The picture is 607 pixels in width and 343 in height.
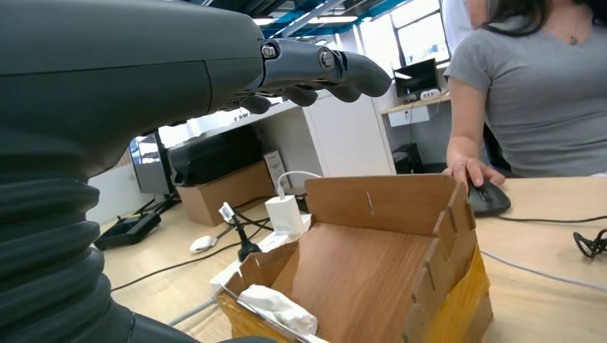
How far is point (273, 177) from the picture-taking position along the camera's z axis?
1037 mm
